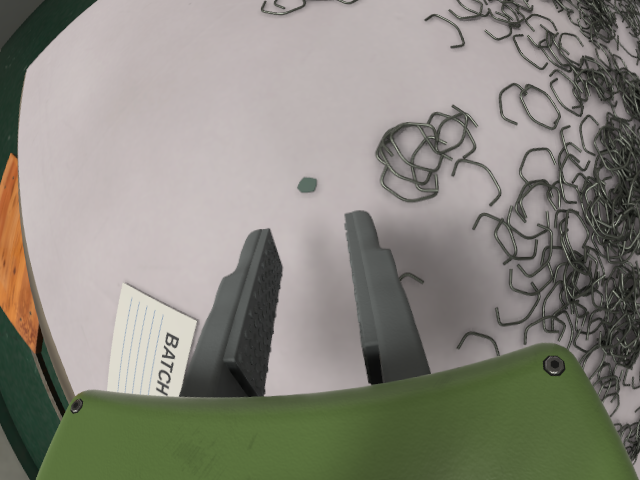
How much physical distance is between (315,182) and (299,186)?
1.1 centimetres

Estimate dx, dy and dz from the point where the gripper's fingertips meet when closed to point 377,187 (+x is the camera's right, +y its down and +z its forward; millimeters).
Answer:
(41, -29, 53)

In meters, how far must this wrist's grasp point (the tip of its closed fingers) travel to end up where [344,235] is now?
0.057

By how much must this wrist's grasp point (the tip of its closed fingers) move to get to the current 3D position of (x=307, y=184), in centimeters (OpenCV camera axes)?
(-0.5, -3.1, 5.6)

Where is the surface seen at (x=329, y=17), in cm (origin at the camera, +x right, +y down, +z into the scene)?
(0.8, -18.5, 21.0)

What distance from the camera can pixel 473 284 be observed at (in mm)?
189

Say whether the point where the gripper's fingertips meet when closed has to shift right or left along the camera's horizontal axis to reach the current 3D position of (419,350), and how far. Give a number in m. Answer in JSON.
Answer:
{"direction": "right", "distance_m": 0.025}

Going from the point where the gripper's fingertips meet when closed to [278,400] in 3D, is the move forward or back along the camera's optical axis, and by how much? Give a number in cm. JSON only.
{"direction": "back", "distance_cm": 10.0}

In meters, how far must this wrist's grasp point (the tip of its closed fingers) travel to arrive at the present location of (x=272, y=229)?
0.065

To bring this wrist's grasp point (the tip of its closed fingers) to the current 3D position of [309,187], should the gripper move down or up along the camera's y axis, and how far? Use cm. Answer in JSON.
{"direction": "up", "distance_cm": 2.9}

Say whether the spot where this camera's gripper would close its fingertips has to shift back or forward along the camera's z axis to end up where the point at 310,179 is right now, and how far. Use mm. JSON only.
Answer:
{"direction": "forward", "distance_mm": 56}

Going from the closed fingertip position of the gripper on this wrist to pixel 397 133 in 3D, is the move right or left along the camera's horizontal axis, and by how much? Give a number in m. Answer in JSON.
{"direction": "right", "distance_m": 0.057}

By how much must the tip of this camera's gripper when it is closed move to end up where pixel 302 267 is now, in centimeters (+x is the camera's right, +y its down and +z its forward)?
(-0.8, 2.4, 5.6)

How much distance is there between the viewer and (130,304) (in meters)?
0.212

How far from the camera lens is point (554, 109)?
0.613ft

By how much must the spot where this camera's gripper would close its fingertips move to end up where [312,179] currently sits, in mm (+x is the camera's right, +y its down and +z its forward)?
(-1, -34, 56)

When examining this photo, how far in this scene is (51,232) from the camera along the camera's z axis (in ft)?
0.755

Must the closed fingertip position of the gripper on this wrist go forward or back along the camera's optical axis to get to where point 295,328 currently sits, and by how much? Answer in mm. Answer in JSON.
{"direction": "forward", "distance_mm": 54}
